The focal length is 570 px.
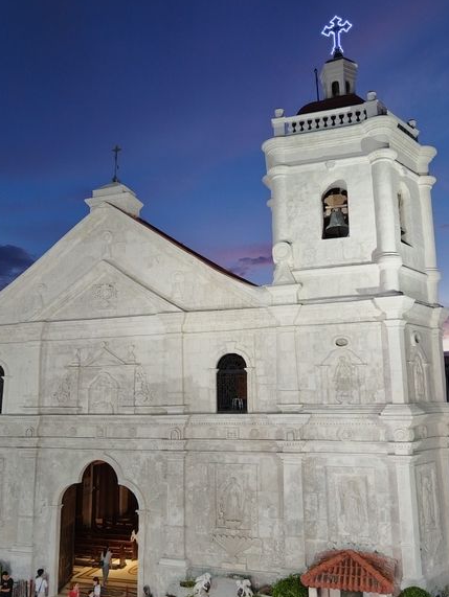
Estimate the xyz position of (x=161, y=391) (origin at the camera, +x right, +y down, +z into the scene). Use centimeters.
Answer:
(-222, 330, 1998)

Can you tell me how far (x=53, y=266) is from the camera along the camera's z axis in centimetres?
2276

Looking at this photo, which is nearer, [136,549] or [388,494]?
[388,494]

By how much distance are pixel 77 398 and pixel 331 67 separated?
1624cm

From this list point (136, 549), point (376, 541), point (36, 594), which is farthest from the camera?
point (136, 549)

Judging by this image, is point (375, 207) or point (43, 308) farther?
point (43, 308)

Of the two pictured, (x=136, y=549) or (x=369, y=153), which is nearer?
(x=369, y=153)

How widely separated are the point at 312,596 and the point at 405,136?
15.0 m

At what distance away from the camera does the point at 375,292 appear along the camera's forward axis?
59.1 ft

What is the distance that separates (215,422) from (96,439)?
186 inches

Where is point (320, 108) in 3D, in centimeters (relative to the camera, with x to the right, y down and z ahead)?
(359, -711, 2116)

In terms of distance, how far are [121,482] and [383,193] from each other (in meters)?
13.3

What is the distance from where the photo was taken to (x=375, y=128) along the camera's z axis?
61.3 feet

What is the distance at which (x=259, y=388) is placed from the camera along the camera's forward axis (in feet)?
61.7

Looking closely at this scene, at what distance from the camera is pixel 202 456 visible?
1909cm

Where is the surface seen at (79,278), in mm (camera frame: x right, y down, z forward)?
(-5699, -776, 22132)

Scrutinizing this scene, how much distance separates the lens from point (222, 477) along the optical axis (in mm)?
18747

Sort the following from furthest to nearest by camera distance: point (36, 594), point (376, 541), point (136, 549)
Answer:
point (136, 549) > point (36, 594) > point (376, 541)

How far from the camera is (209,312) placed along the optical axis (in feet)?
64.5

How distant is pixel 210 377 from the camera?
769 inches

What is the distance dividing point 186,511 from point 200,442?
2308 millimetres

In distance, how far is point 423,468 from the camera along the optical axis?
17738 mm

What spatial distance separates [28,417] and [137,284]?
660 centimetres
